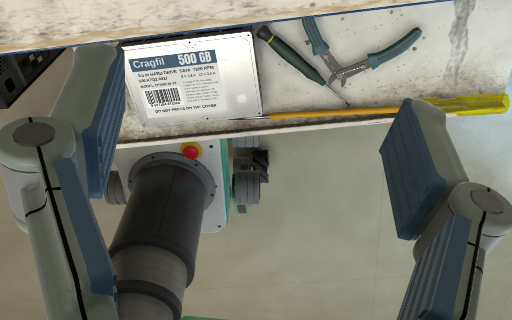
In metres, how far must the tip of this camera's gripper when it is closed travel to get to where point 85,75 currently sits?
0.052

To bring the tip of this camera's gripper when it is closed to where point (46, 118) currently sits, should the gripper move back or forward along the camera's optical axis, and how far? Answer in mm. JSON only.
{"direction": "back", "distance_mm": 39}

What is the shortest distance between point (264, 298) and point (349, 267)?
0.430 metres

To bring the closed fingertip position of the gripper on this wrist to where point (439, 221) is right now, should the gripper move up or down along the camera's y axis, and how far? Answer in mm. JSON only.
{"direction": "down", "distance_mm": 29}

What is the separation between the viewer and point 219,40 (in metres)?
0.417

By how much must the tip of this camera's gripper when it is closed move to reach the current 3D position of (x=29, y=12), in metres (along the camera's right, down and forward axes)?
(-0.189, -0.108, 0.208)

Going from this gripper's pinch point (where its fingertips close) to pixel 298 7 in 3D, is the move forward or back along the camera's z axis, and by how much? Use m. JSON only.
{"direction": "forward", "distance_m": 0.201}

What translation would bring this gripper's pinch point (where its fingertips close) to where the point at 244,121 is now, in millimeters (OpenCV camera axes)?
(-17, -35, 381)

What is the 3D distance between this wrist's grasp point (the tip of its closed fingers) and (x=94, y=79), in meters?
0.050

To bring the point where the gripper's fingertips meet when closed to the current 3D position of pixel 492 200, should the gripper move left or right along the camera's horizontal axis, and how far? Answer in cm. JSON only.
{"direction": "right", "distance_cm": 5.3}

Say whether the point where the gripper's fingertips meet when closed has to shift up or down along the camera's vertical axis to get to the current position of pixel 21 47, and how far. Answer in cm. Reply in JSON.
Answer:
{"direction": "up", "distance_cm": 8.4}

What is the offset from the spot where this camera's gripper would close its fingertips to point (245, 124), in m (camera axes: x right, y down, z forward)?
(-0.015, -0.031, 0.384)

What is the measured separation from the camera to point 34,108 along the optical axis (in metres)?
1.266

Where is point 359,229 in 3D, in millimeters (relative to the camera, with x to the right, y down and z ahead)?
(403, 270, 1577)

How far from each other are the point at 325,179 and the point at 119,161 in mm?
770

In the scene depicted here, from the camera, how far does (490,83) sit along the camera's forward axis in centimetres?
47.0

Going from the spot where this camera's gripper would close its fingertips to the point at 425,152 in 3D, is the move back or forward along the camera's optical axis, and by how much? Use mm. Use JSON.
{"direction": "back", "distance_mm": 18}

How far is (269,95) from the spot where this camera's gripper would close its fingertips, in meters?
0.364

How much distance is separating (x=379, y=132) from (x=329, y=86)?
87.8 cm

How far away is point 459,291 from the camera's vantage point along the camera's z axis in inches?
2.93
